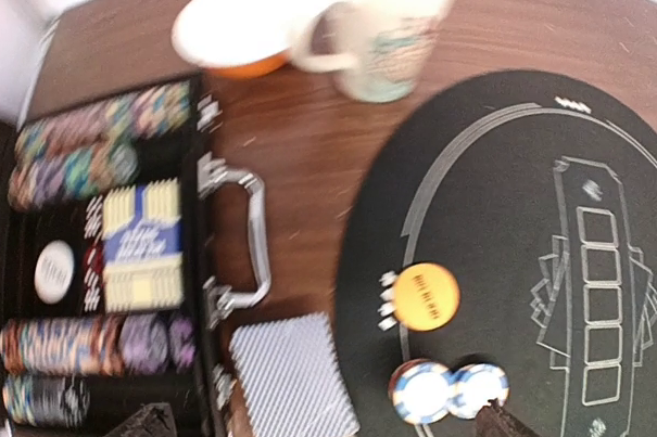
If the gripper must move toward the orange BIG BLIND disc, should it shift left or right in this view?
right
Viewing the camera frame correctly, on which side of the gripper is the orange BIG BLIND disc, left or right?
right
